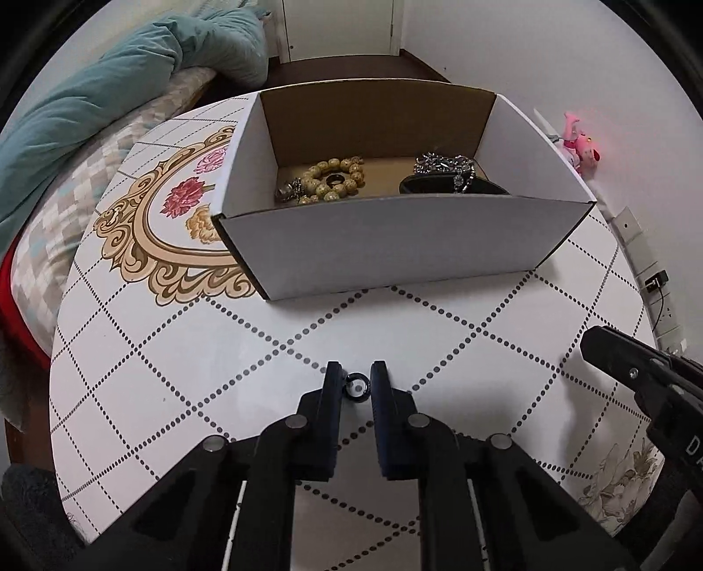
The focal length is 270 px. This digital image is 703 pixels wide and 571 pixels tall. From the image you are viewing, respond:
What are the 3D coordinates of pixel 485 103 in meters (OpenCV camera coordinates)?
(0.101, -0.150, 0.148)

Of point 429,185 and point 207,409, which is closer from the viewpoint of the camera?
point 207,409

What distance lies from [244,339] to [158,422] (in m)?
0.077

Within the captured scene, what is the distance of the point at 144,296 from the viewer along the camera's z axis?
0.148 metres

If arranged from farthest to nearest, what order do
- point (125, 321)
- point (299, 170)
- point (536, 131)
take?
point (299, 170)
point (125, 321)
point (536, 131)

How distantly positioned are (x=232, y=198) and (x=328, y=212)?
0.041 meters

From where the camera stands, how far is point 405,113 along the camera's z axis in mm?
160

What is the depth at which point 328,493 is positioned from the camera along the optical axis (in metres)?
0.105

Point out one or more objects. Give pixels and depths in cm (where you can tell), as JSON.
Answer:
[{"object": "beige bead bracelet", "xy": [336, 178]}, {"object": "teal duvet", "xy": [110, 88]}, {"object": "gold floral motif", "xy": [203, 225], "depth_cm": 17.0}, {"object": "silver chain", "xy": [444, 165]}, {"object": "white cardboard box", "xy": [396, 246], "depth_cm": 11.4}, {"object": "small black ring", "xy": [356, 388]}]

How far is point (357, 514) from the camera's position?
3.95 inches

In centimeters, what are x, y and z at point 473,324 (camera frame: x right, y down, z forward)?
(6.7, 1.5, 14.1)

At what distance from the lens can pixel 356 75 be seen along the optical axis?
123.4 centimetres

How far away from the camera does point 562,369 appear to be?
12.8cm

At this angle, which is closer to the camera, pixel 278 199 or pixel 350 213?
pixel 350 213

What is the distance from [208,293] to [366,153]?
0.505 feet

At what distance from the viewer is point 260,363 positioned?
132mm

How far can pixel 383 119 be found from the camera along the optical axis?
16.3cm

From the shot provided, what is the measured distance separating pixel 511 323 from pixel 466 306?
0.031 m
